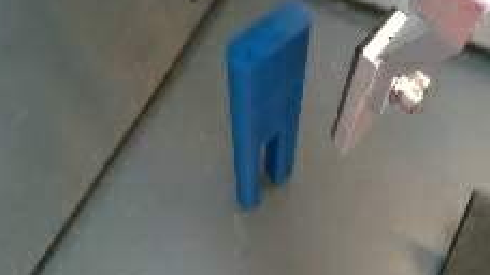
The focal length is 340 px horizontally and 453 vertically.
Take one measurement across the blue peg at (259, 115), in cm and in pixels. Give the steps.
Real size ≈ 9.9 cm
Edge pixels: (249, 208), (271, 11)
Size in pixels = √((271 - 249)² + (208 - 11)²) = 198 px
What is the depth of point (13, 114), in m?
0.19
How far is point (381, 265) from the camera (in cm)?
19.6
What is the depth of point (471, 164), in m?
0.22
